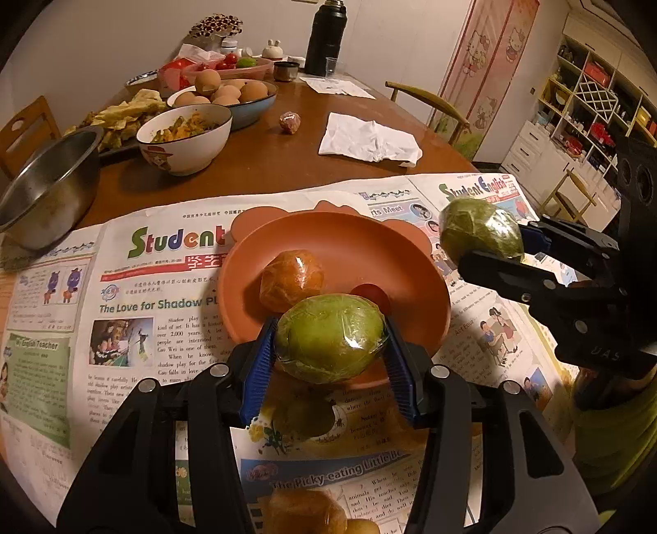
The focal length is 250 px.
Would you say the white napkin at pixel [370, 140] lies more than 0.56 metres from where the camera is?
no
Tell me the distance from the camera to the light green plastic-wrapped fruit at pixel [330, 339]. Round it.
0.09 metres
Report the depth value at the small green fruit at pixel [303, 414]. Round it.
0.11 metres
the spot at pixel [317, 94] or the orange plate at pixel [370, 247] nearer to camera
the orange plate at pixel [370, 247]
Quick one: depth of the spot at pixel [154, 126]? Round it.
0.22 metres
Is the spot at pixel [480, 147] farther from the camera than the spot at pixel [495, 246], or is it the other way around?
the spot at pixel [480, 147]
